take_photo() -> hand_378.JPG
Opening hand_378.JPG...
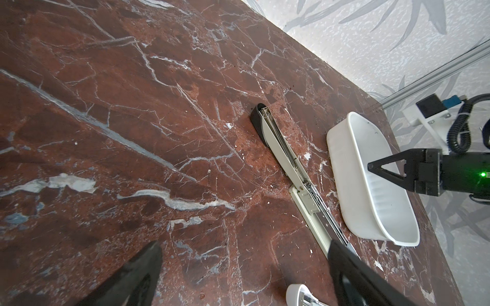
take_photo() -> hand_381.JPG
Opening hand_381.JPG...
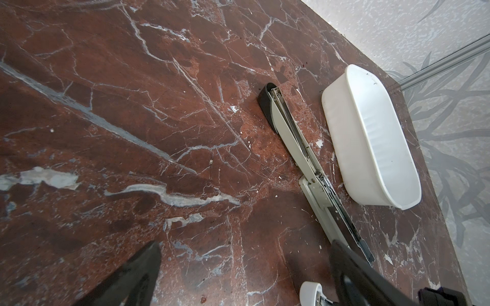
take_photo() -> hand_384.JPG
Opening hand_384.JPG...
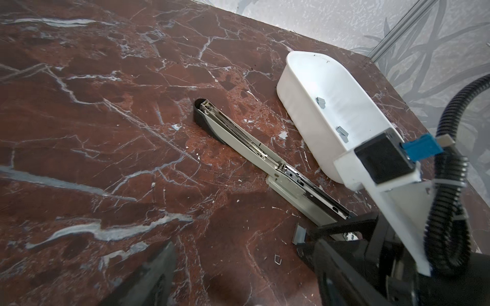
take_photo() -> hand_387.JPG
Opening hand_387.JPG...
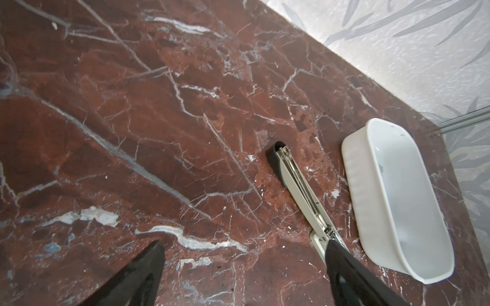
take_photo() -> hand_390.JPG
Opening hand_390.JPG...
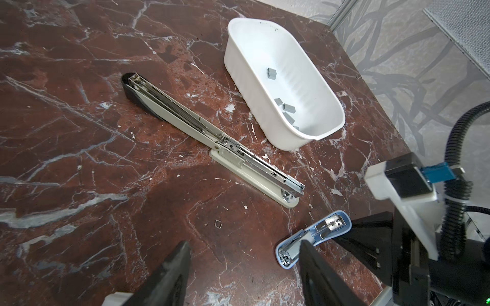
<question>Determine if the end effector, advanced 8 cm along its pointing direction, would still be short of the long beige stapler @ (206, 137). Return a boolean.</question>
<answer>True</answer>
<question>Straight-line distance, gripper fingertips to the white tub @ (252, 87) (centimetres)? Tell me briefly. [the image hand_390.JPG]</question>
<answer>I'd put it at 23.8 cm.</answer>
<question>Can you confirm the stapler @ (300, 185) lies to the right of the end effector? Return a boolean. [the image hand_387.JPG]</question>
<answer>True</answer>
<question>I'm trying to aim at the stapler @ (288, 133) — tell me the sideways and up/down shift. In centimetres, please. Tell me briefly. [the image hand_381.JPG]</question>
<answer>6.6 cm right and 0.1 cm up should do it.</answer>
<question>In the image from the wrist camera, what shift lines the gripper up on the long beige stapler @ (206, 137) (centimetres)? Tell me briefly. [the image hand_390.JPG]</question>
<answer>You'd go 4.6 cm left and 0.2 cm up.</answer>
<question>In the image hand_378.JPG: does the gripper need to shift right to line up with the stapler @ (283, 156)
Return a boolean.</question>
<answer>True</answer>
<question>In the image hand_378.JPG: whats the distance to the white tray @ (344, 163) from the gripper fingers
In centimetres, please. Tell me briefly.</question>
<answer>31.5 cm in a straight line.</answer>
